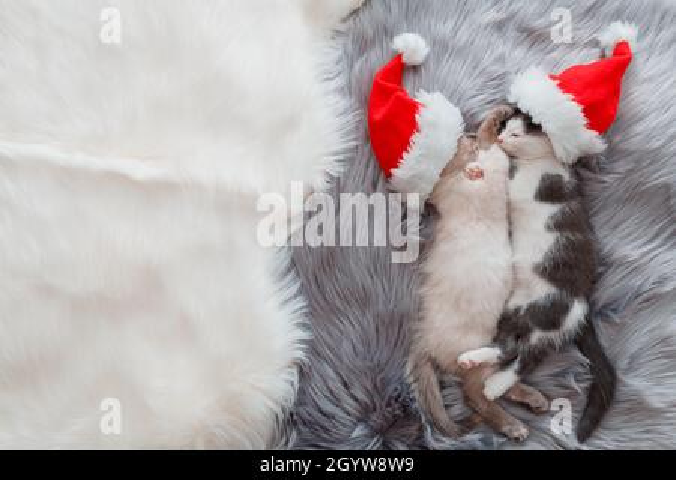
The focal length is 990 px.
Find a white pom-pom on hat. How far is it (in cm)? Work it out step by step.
Pixel: (619, 36)
Endpoints: (600, 41), (637, 30)
Size in the image = √((637 − 600)² + (41 − 30)²) = 39 px
Real size ≈ 3.5 cm
Depth = focal length × real size ÷ size in the image = 990 × 3.5 ÷ 39 = 88.8 cm
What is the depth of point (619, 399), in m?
0.841
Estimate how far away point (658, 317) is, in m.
0.853
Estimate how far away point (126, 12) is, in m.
0.875
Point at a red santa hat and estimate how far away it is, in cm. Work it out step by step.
Pixel: (410, 123)
Endpoints: (400, 35), (424, 197)
Size in the image = √((424 − 400)² + (197 − 35)²) = 164 px
Real size ≈ 14.2 cm
Depth = focal length × real size ÷ size in the image = 990 × 14.2 ÷ 164 = 85.7 cm
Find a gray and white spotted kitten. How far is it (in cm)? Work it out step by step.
Pixel: (546, 272)
Endpoints: (522, 113), (582, 440)
Size in the image = √((582 − 522)² + (440 − 113)²) = 332 px
Real size ≈ 28.1 cm
Depth = focal length × real size ÷ size in the image = 990 × 28.1 ÷ 332 = 83.8 cm
